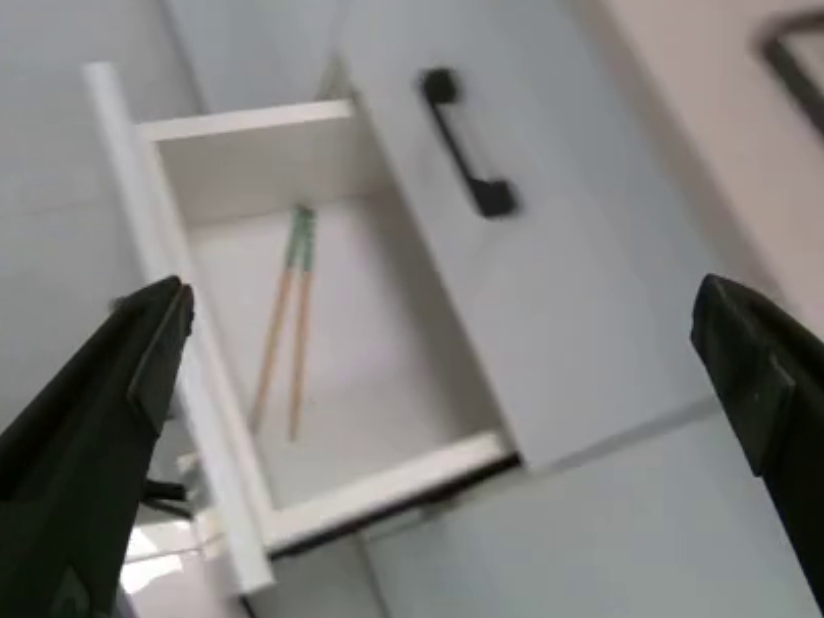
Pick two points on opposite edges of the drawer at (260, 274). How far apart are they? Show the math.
Physical size ≈ 33.0 cm
Endpoints: (191, 119), (371, 519)
Apparent size = sqrt((371 - 191)^2 + (519 - 119)^2) = 439 px
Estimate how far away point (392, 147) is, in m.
0.516
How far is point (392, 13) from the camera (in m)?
0.468
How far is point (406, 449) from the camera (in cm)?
60.3
